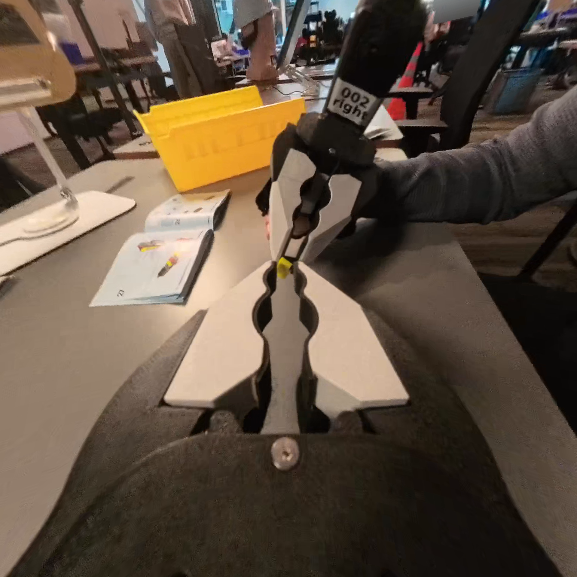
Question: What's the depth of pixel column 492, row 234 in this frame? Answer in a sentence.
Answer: In camera coordinates, pixel column 492, row 234 has a depth of 135.2 centimeters.

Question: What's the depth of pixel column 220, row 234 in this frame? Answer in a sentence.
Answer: In camera coordinates, pixel column 220, row 234 has a depth of 33.7 centimeters.

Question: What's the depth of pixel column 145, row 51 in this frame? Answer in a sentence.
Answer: In camera coordinates, pixel column 145, row 51 has a depth of 346.3 centimeters.

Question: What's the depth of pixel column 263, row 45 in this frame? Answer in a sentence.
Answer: In camera coordinates, pixel column 263, row 45 has a depth of 140.4 centimeters.

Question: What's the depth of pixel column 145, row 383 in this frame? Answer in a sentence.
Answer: In camera coordinates, pixel column 145, row 383 has a depth of 6.8 centimeters.

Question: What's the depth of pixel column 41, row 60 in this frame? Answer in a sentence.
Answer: In camera coordinates, pixel column 41, row 60 has a depth of 34.3 centimeters.

